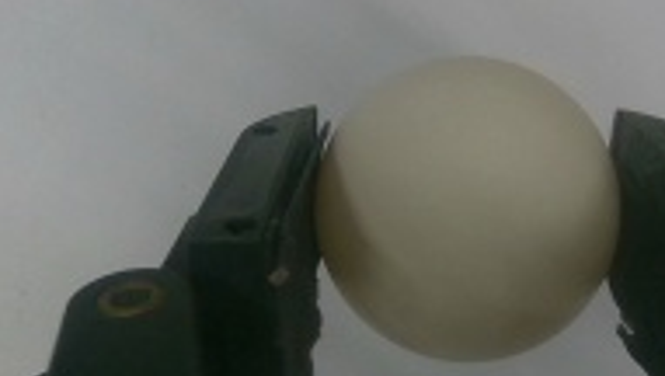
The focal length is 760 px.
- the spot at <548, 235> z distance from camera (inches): 3.3
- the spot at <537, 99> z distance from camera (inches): 3.5
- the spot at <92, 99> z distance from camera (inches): 7.6
